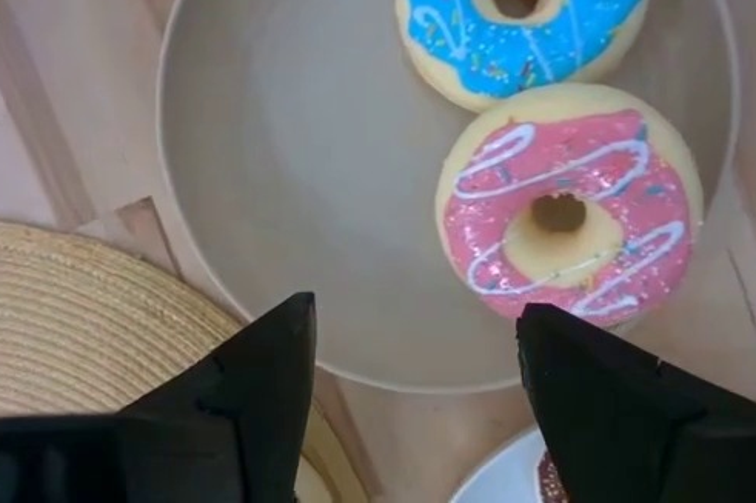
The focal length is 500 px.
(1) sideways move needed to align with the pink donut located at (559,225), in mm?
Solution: Right by 50mm.
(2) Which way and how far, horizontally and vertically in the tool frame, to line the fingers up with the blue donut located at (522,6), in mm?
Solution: Right by 43mm, up by 70mm.
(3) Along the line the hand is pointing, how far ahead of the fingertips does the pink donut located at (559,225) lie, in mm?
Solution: 59mm.
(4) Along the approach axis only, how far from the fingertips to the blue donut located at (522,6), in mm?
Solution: 101mm.
